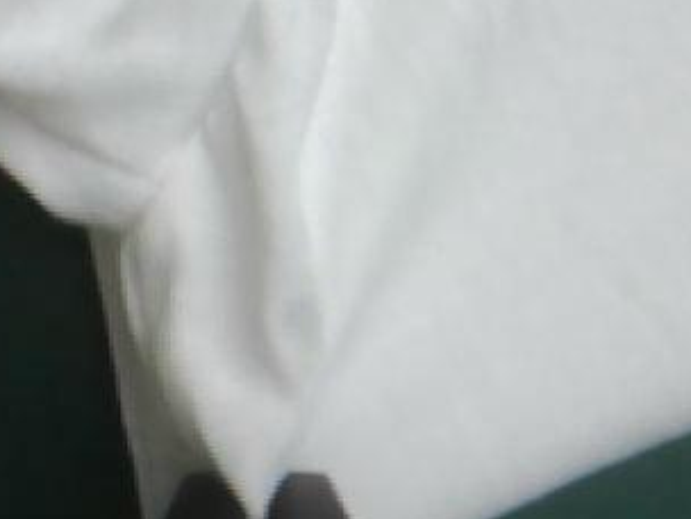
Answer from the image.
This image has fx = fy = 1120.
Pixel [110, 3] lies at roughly 11.4 cm from the camera.
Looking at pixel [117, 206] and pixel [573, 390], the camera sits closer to pixel [117, 206].
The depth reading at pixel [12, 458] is 13.0 cm.
